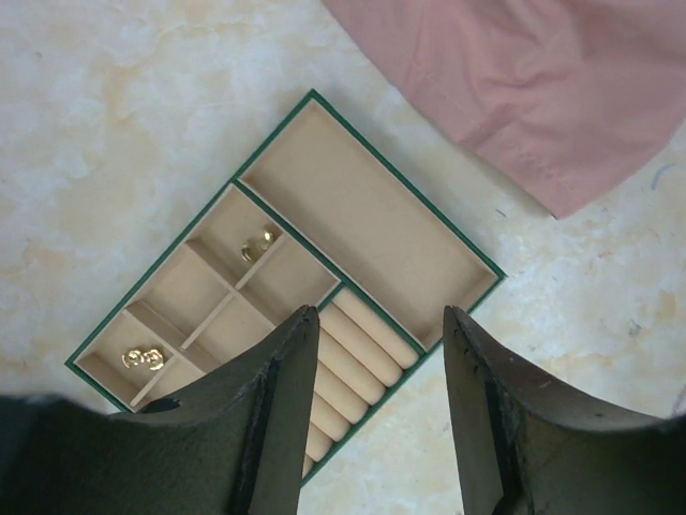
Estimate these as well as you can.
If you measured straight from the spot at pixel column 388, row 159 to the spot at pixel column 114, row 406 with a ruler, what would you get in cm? About 22.0 cm, straight-line.
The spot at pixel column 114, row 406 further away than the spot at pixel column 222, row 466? yes
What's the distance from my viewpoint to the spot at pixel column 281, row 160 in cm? Roughly 28.2 cm.
